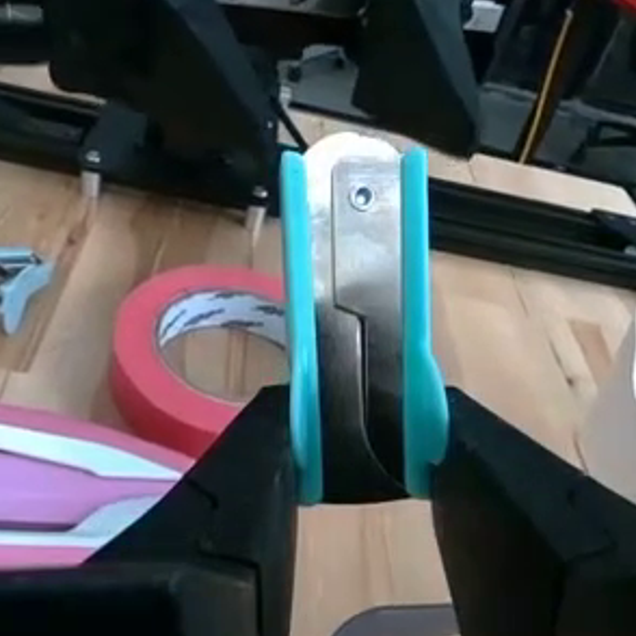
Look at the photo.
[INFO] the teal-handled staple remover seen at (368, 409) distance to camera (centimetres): 10.5
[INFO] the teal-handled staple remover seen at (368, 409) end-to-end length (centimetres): 5.5
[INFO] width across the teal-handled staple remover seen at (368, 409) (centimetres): 2.1
